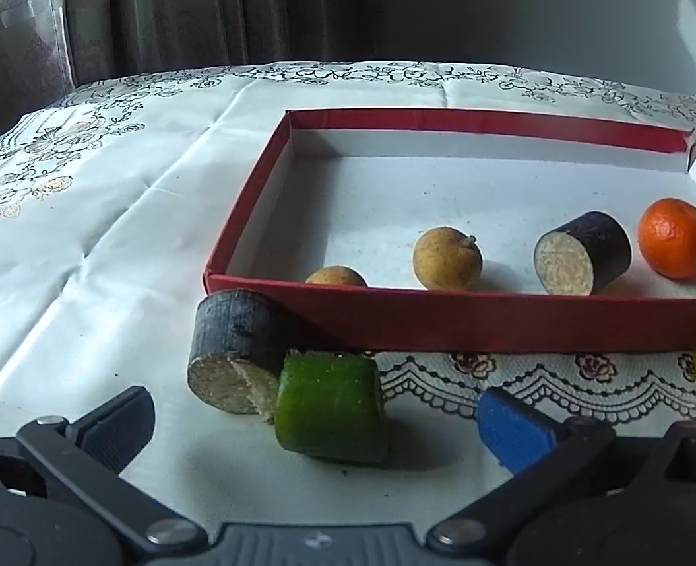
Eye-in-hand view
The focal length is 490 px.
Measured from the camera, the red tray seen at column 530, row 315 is 0.171 m away.
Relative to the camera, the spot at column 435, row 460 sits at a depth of 0.154 m.
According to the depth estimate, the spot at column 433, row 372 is 0.185 m from the camera.
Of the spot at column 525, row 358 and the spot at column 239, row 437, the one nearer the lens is the spot at column 239, row 437.
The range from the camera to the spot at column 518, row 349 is 0.186 m.
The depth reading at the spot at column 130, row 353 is 0.190 m.
